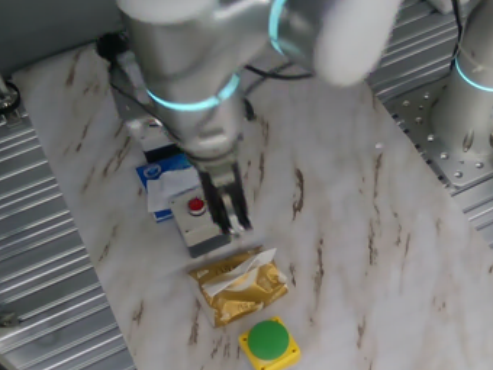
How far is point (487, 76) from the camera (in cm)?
106.8
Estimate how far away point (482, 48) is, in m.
1.031
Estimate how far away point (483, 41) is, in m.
1.020
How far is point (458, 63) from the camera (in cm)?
110.0
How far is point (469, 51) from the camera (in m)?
1.057
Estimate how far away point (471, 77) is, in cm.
108.8
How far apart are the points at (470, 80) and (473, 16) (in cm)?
10.9
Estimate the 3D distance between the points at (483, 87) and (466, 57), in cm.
5.9
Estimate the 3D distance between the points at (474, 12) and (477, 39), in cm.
4.1
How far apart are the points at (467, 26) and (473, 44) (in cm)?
2.9
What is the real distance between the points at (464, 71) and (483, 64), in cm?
4.6
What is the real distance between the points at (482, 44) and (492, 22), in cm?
4.4
